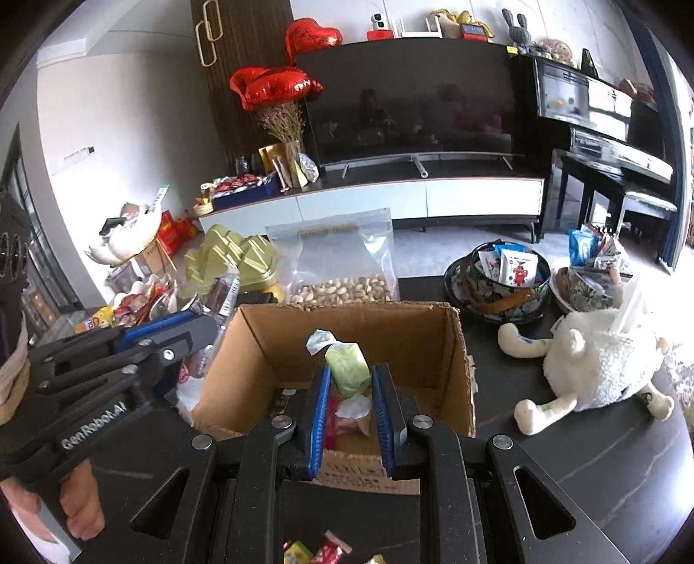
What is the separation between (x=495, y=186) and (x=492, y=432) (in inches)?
48.98

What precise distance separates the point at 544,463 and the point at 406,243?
4.187 feet

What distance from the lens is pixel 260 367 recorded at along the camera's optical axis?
12.85 inches

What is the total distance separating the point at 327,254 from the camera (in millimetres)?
427

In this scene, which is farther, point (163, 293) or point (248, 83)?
point (248, 83)

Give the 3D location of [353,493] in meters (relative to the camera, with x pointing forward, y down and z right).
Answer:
(0.245, 0.221, 0.002)

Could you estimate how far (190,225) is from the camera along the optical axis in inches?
88.98

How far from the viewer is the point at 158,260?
1.900 metres

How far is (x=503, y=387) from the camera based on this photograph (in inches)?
12.24

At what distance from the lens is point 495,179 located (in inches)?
42.87

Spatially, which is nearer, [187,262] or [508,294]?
[508,294]

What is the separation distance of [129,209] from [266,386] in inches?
90.15

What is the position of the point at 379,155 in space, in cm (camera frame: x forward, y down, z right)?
(137.4, -82.2, 16.3)

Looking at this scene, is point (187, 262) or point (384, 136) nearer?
point (187, 262)

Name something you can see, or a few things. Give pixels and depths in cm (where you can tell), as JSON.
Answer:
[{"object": "clear-wrapped snack", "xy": [228, 295]}, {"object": "open cardboard box", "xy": [456, 347], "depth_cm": 22.3}, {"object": "green wrapped snack", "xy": [347, 367], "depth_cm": 12.3}]

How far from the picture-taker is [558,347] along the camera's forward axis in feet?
0.894

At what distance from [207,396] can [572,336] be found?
0.407 meters

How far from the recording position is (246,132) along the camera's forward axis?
4.472 ft
